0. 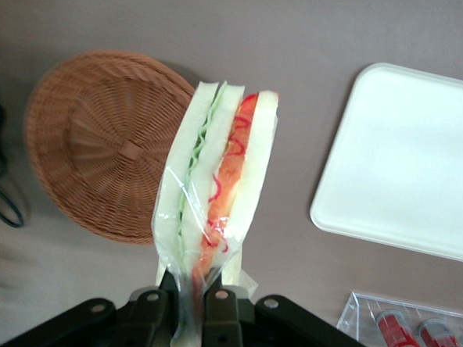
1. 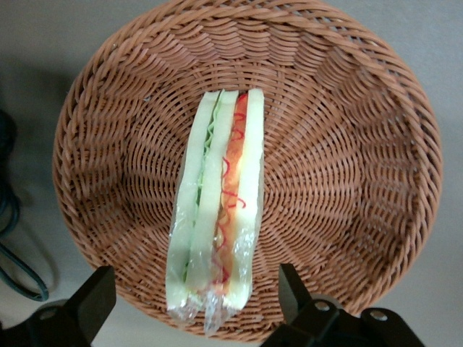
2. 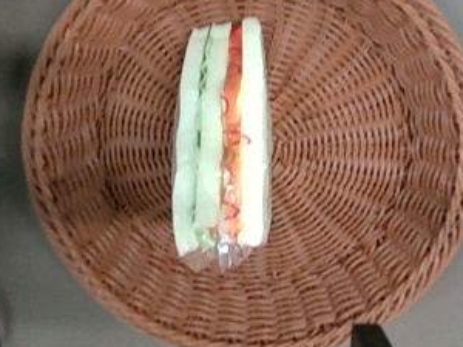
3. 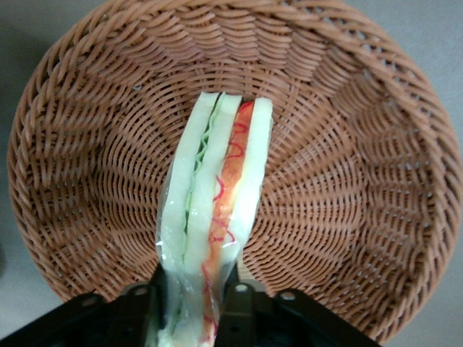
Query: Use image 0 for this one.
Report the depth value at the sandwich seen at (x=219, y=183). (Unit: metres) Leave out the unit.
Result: 0.138
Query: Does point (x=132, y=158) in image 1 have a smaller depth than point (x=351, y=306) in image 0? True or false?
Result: true
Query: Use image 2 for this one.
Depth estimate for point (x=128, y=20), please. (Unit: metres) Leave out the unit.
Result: 0.389
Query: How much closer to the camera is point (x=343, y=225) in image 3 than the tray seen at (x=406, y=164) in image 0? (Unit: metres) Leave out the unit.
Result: 0.240
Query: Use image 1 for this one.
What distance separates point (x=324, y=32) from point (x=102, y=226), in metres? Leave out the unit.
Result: 0.233
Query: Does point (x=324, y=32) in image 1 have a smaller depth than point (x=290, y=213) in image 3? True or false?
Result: true
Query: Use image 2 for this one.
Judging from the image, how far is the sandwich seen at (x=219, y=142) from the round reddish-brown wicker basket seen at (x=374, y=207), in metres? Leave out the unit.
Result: 0.150
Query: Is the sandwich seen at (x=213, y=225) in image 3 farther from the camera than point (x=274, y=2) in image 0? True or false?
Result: false
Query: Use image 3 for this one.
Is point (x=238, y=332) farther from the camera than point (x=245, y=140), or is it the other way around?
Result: point (x=245, y=140)
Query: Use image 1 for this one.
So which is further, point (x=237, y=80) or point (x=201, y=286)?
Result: point (x=237, y=80)
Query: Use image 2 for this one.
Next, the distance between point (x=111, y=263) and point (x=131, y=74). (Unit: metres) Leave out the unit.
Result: 0.134
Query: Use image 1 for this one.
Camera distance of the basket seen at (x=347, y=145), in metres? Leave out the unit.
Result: 0.233
